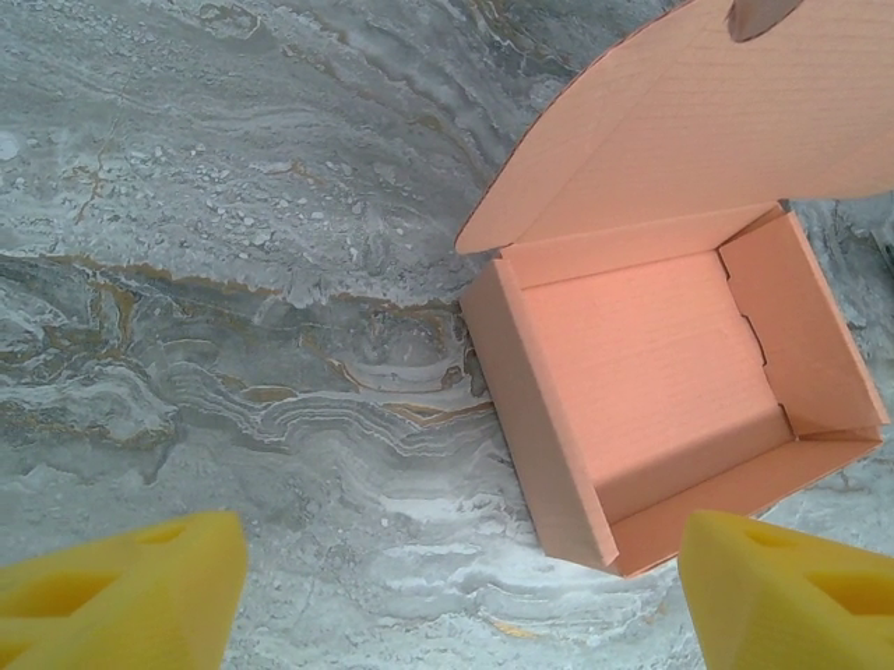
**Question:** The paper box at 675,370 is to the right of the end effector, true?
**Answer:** Yes

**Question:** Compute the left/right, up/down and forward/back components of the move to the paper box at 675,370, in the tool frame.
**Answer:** Right: 3.8 inches / down: 1.9 inches / forward: 5.8 inches

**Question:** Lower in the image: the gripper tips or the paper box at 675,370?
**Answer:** The gripper tips

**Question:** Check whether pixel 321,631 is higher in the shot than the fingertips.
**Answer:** No

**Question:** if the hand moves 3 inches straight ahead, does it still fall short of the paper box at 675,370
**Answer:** Yes

